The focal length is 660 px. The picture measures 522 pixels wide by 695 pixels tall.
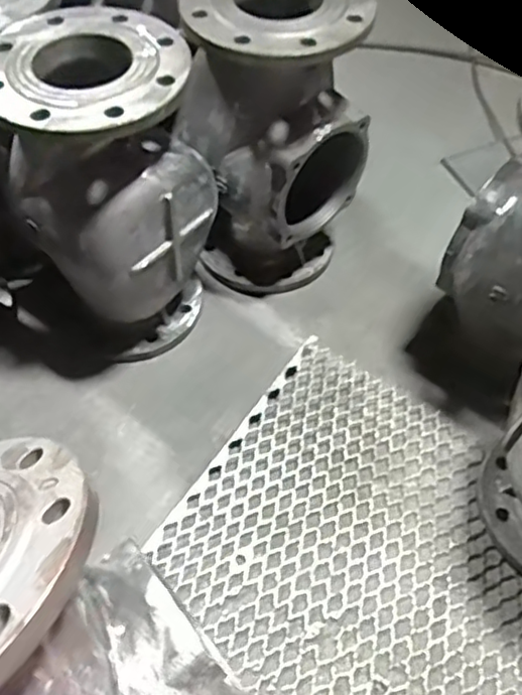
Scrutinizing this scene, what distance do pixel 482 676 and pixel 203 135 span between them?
69.6 centimetres

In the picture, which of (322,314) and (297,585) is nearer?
(297,585)

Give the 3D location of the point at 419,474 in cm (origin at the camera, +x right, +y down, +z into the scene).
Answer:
(19.5, 15.7, 80.9)

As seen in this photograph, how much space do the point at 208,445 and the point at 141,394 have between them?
0.121 meters

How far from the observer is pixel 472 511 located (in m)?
0.781

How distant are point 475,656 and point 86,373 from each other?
0.585 metres

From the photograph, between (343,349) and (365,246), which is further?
(365,246)

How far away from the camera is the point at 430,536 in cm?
76.5

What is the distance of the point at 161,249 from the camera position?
29.44 inches

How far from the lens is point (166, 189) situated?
0.705 meters

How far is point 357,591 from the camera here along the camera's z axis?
72.0cm

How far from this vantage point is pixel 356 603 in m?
0.712

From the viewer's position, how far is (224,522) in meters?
0.752

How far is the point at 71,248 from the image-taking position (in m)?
0.739

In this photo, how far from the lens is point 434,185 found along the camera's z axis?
1.156 meters

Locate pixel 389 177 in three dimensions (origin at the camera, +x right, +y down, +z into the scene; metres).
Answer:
(0.214, -0.283, 1.135)

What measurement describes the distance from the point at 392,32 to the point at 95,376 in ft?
3.952

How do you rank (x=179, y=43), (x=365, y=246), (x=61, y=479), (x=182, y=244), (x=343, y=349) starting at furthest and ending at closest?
(x=365, y=246) → (x=343, y=349) → (x=182, y=244) → (x=179, y=43) → (x=61, y=479)

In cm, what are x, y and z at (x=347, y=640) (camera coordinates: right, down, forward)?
(9.2, 31.3, 68.7)

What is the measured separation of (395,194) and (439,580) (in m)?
0.650

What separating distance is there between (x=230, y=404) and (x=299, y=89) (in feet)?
1.267

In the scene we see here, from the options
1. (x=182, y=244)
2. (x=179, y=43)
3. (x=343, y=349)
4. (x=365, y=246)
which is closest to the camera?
(x=179, y=43)

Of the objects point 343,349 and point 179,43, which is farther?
point 343,349
